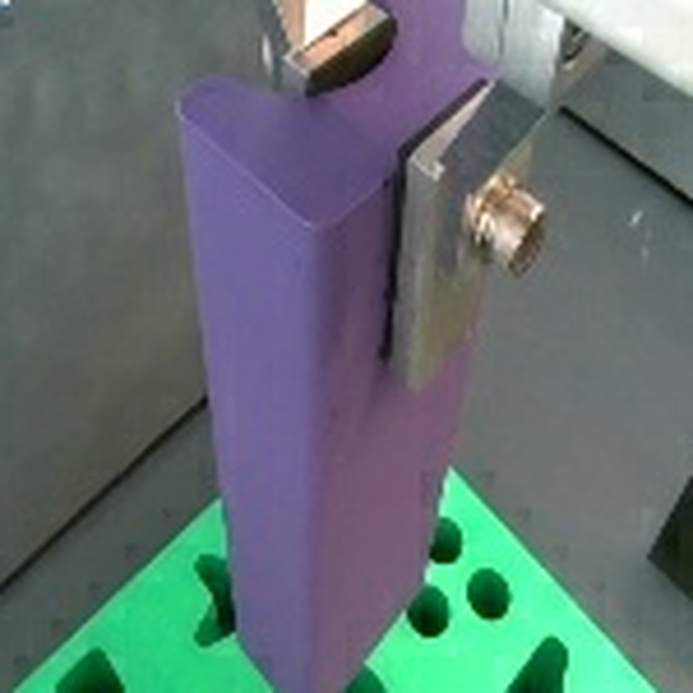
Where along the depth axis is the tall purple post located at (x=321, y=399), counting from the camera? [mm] 137 millimeters
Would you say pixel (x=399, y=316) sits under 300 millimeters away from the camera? Yes
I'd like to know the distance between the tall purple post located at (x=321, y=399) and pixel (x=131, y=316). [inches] 12.8 inches
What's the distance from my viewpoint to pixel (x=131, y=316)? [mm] 437 millimeters
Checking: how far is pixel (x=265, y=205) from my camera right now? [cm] 11.9 centimeters
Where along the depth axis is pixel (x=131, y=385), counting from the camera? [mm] 440 millimeters
